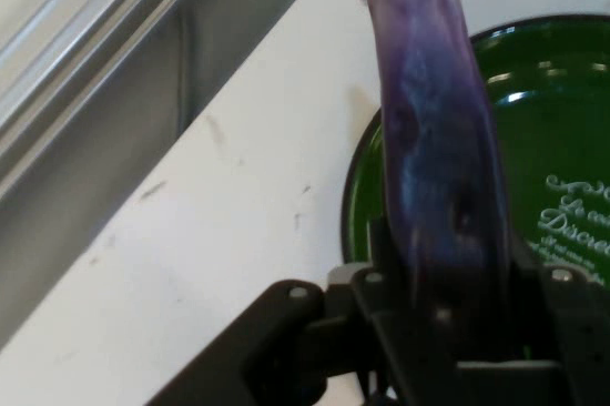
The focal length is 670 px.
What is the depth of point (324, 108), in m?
0.41
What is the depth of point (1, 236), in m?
0.58
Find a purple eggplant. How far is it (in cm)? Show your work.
Pixel: (444, 179)
Edge pixels: (382, 125), (490, 115)
Size in the image = √((490 - 382)² + (125 - 115)²) = 108 px
Real size ≈ 2.5 cm
Depth = focal length × real size / size in the image = 670 × 2.5 / 108 = 15.5 cm
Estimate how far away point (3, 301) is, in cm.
61.5
